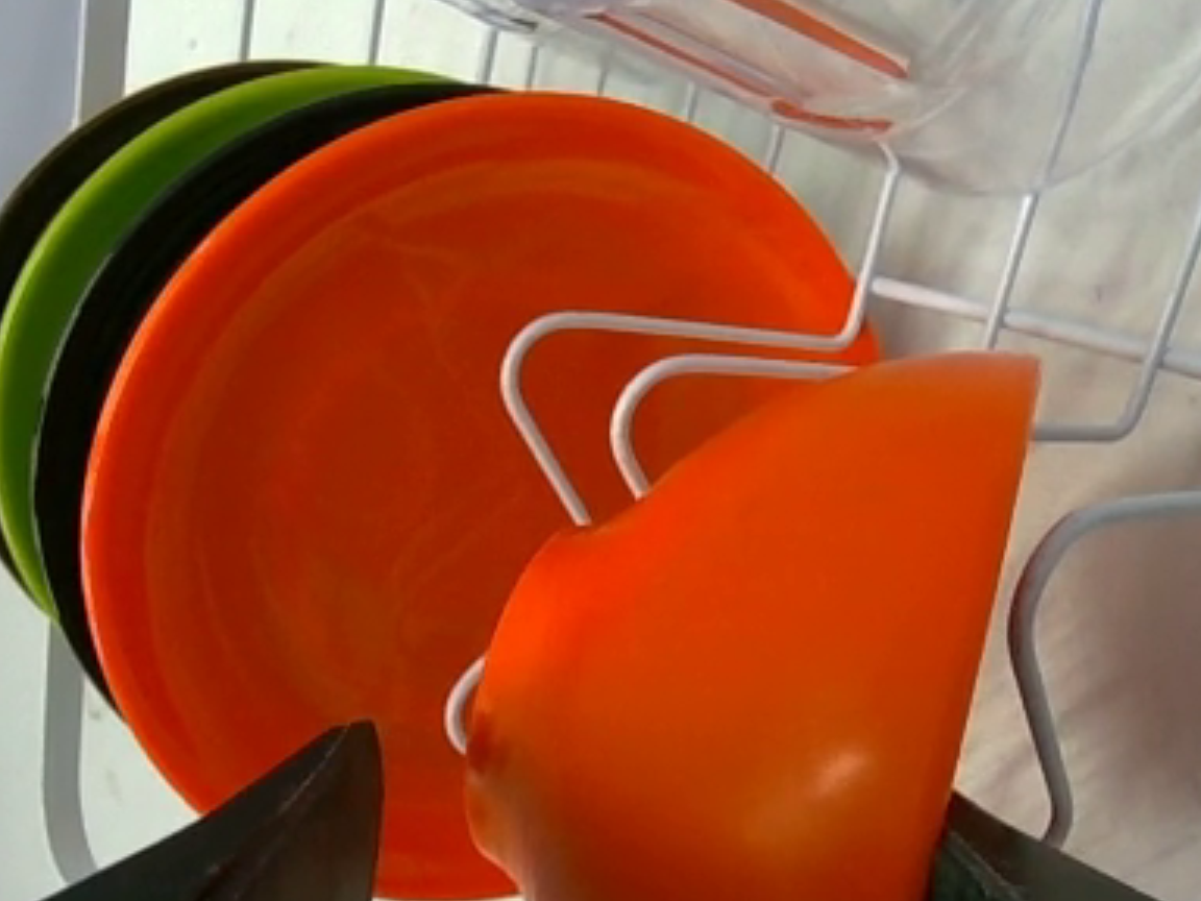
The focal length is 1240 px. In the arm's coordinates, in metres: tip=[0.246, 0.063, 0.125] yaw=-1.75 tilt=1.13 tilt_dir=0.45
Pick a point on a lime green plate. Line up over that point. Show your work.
Lime green plate: pixel (136, 176)
Spot straight below the gripper: (598, 727)
Offset right in the picture: about -0.109 m
Offset up in the picture: about 0.085 m
Picture right, in the arm's axes = (cos(yaw), sin(yaw)) = (cos(-1.75), sin(-1.75)) = (-0.178, -0.984)
Picture up, in the arm's axes = (-sin(yaw), cos(yaw)) = (0.984, -0.178)
Move = offset right * picture right + offset up * picture up = -0.109 * (-0.178, -0.984) + 0.085 * (0.984, -0.178) = (0.103, 0.092) m
New position = tip + move = (0.246, 0.063) + (0.103, 0.092) = (0.349, 0.155) m
Length of the move = sqrt(0.103^2 + 0.092^2) = 0.138 m
Lined up already (within 0.02 m)? 0.138 >= 0.02, so no
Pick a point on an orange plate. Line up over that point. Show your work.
Orange plate: pixel (317, 498)
Spot straight below the gripper: (598, 727)
Offset right in the picture: about -0.079 m
Offset up in the picture: about 0.028 m
Picture right, in the arm's axes = (cos(yaw), sin(yaw)) = (cos(-1.75), sin(-1.75)) = (-0.178, -0.984)
Picture up, in the arm's axes = (-sin(yaw), cos(yaw)) = (0.984, -0.178)
Move = offset right * picture right + offset up * picture up = -0.079 * (-0.178, -0.984) + 0.028 * (0.984, -0.178) = (0.042, 0.073) m
New position = tip + move = (0.246, 0.063) + (0.042, 0.073) = (0.288, 0.136) m
Length of the move = sqrt(0.042^2 + 0.073^2) = 0.084 m
Lined up already (within 0.02 m)? 0.084 >= 0.02, so no
